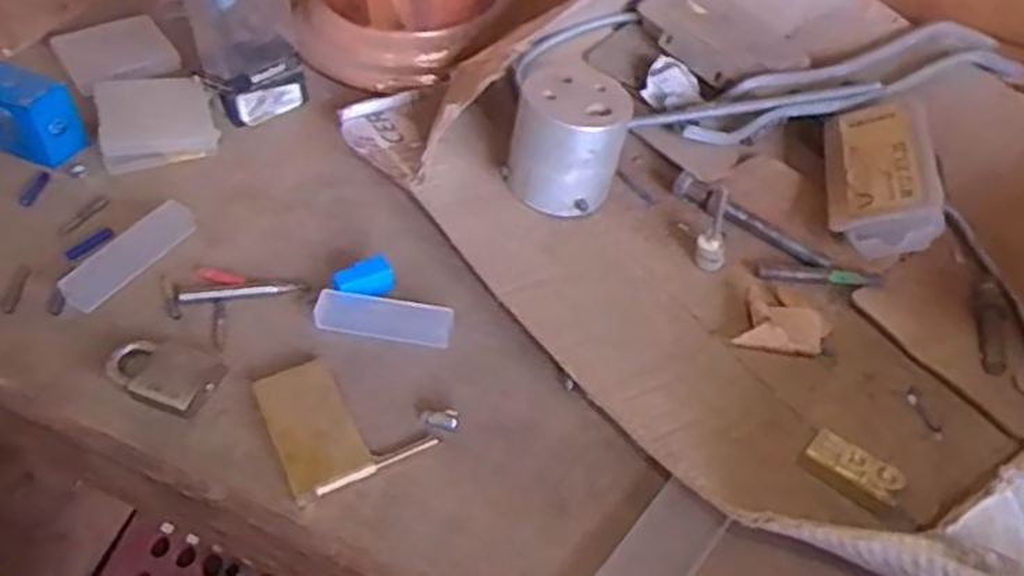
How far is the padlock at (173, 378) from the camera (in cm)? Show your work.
Edge pixels: (111, 352), (211, 390)
Physical size: about 4.1 cm
Size in the image = sqrt((211 - 111)^2 + (390 - 352)^2) = 107 px
Focal length: about 810 px
Distance = focal length * physical size / size in the image = 810 * 4.1 / 107 = 31.0 cm
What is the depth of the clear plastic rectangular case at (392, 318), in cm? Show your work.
Edge pixels: (314, 307), (452, 329)
Physical size: about 5.7 cm
Size in the image = sqrt((452 - 314)^2 + (329 - 307)^2) = 140 px
Distance = focal length * physical size / size in the image = 810 * 5.7 / 140 = 33.0 cm
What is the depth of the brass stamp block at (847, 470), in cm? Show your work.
Edge pixels: (805, 448), (897, 503)
Physical size: about 3.8 cm
Size in the image = sqrt((897 - 805)^2 + (503 - 448)^2) = 107 px
Distance = focal length * physical size / size in the image = 810 * 3.8 / 107 = 28.8 cm
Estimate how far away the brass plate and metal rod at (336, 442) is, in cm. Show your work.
Edge pixels: (294, 500), (437, 436)
Physical size: about 5.8 cm
Size in the image = sqrt((437 - 294)^2 + (500 - 436)^2) = 157 px
Distance = focal length * physical size / size in the image = 810 * 5.8 / 157 = 29.9 cm
